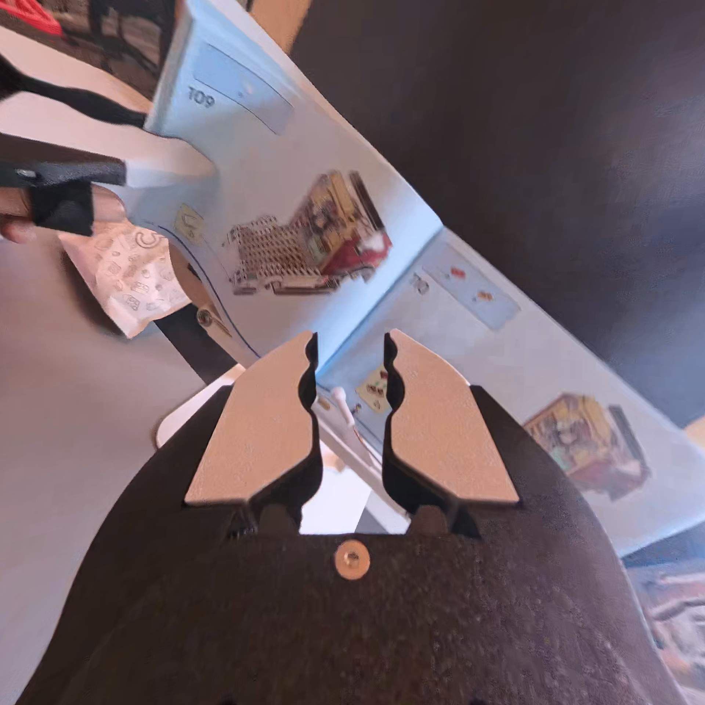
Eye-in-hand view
Operator: What distance is there between the surface at (11, 151) and the surface at (176, 37)? Reply in plain English.
Robot: It comes to 8.8 cm.
Operator: the surface at (46, 28) further from lens than the surface at (633, 538)
Robot: Yes
Operator: From where this photo was taken, how far away is the surface at (420, 127)? Reply in plain English.
Robot: The depth is 15.0 cm.
